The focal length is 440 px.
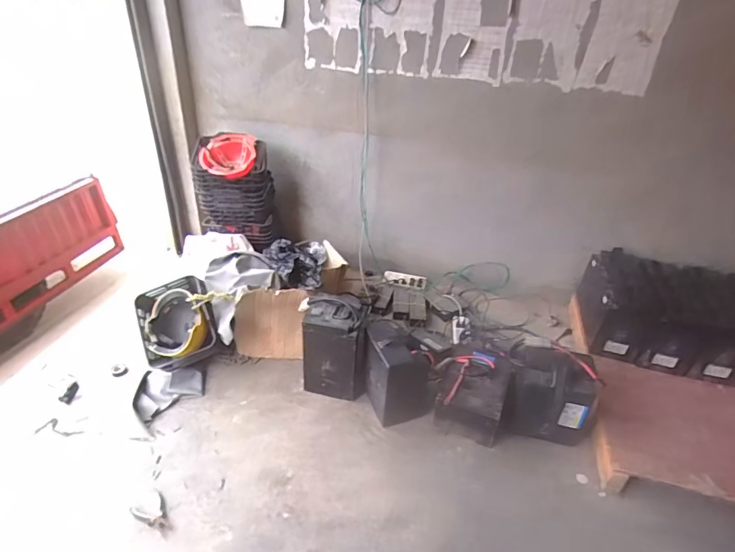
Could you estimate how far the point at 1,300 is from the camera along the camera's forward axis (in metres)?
1.816

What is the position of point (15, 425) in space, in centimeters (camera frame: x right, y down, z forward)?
(-114.8, 48.7, 143.8)

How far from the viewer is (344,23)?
1745 millimetres

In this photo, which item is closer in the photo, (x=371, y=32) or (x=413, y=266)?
(x=371, y=32)

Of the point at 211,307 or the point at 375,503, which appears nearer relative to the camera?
the point at 375,503

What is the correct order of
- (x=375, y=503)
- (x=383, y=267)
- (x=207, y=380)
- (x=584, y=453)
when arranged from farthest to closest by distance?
(x=383, y=267), (x=207, y=380), (x=584, y=453), (x=375, y=503)

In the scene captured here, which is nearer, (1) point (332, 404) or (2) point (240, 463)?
(2) point (240, 463)

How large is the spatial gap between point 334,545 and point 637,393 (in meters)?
1.199

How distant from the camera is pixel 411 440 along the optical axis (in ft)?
4.944

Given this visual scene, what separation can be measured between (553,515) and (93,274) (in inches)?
88.04

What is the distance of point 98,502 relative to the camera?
50.02 inches

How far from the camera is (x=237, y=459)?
139.9cm

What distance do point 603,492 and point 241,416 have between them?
1179mm

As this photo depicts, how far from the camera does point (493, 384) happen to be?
1518mm

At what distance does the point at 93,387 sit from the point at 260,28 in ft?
4.899

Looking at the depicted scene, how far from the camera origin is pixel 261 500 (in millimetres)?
1307

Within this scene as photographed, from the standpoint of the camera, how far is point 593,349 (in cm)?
175.2

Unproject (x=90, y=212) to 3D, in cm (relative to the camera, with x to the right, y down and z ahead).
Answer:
(-133.5, -30.3, 212.3)

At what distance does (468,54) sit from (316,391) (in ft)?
4.713

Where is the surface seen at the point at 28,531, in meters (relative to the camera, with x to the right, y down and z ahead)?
(-0.913, 0.688, 1.189)

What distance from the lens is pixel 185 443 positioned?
1.435 metres

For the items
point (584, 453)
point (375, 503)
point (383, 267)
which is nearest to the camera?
point (375, 503)

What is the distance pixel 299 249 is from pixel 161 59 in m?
0.999
